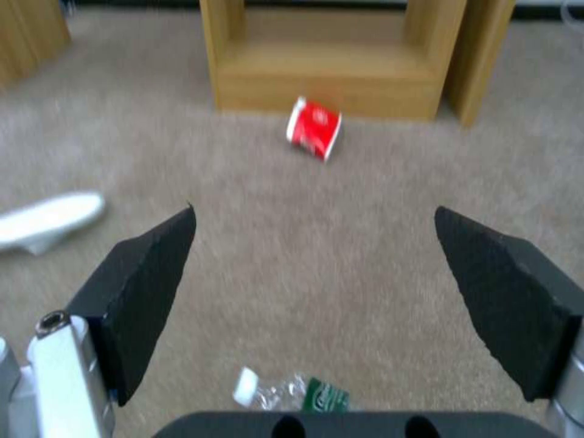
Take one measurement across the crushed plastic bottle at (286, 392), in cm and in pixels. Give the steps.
True span ~ 14.3 cm
Endpoints: (235, 387), (348, 399)
Apparent span = sqrt((348 - 235)**2 + (399 - 387)**2) = 114 px
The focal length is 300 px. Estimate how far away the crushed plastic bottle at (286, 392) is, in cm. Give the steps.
Depth = focal length * true span / apparent span = 300 * 14.3 / 114 = 37.6 cm
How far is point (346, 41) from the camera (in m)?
0.851
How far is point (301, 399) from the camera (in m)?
0.385
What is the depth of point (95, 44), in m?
1.086
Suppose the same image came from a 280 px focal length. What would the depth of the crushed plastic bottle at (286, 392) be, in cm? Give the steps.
Depth = focal length * true span / apparent span = 280 * 14.3 / 114 = 35.1 cm
